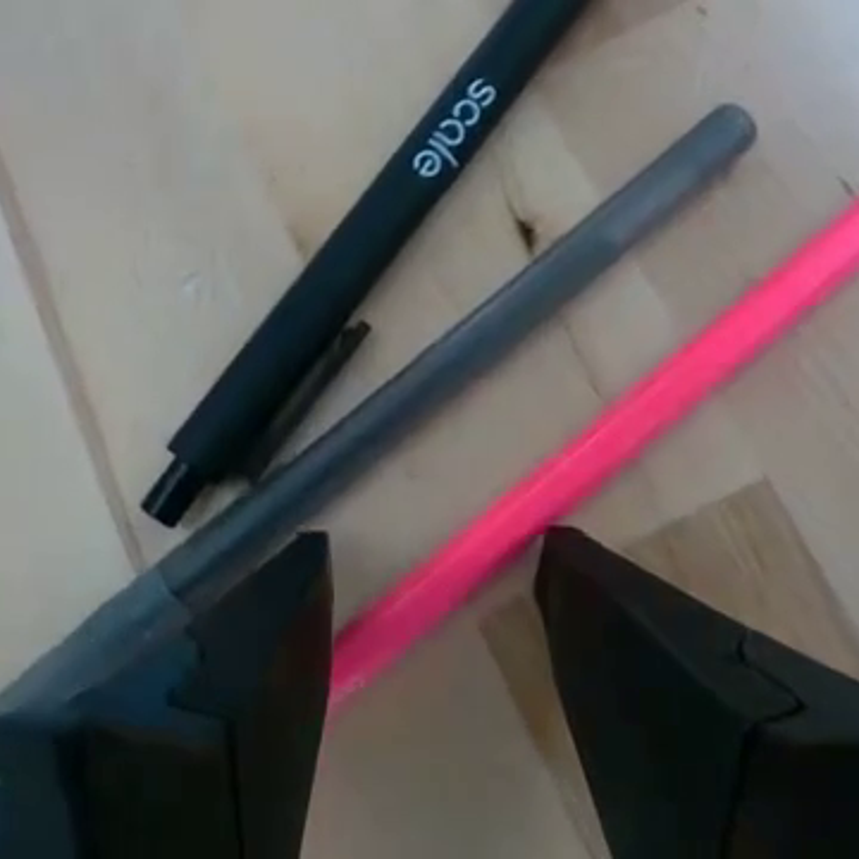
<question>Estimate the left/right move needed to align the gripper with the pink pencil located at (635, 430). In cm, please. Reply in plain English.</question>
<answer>Seen from the wrist camera, the pink pencil located at (635, 430) is offset from the fingertips by 2 cm right.</answer>
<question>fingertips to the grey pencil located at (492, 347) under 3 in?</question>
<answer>yes</answer>
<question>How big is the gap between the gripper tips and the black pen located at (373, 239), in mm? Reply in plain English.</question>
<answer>From the fingertips, the distance to the black pen located at (373, 239) comes to 47 mm.</answer>
